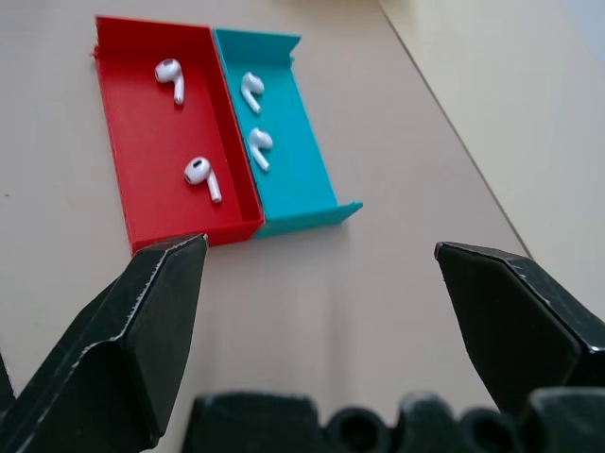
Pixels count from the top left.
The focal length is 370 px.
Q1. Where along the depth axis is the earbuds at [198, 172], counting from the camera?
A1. approx. 9.3 inches

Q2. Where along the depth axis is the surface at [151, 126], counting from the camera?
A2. approx. 9.7 inches

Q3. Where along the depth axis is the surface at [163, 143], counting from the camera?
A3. approx. 9.6 inches

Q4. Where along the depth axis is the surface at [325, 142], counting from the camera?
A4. approx. 11.9 inches

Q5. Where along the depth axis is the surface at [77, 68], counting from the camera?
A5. approx. 9.5 inches

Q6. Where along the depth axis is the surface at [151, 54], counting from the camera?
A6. approx. 10.1 inches

